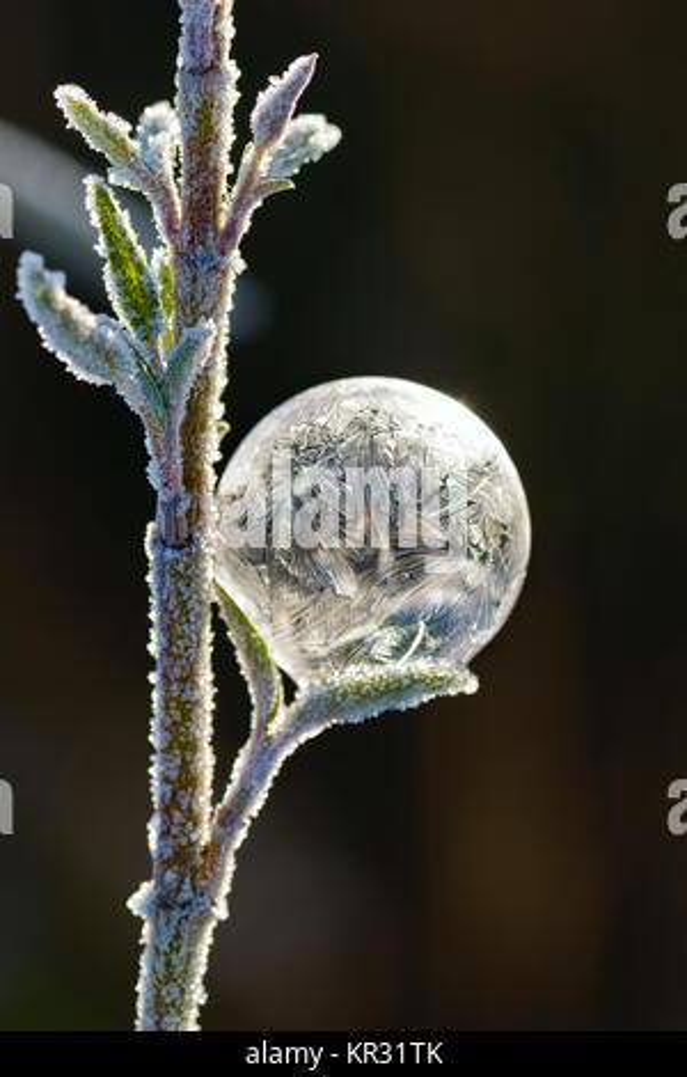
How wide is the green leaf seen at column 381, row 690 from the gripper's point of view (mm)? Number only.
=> 3
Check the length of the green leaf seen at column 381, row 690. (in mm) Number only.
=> 15
